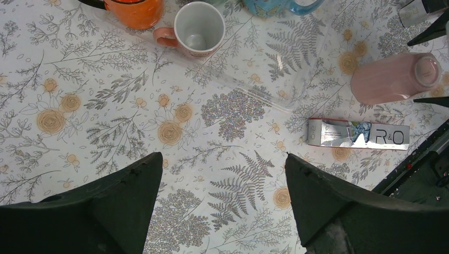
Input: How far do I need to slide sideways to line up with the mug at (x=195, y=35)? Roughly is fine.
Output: Left: 0.05 m
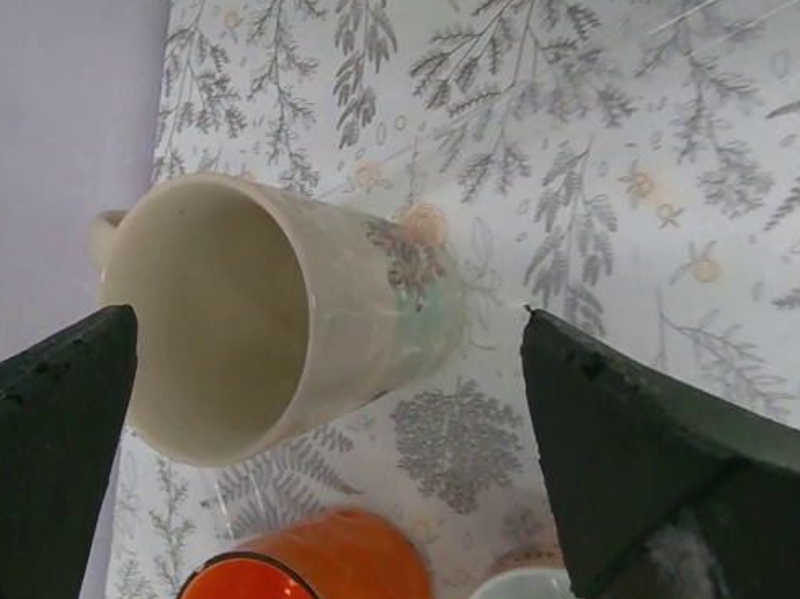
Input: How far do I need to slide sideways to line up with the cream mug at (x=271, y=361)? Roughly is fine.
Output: Left: 0.02 m
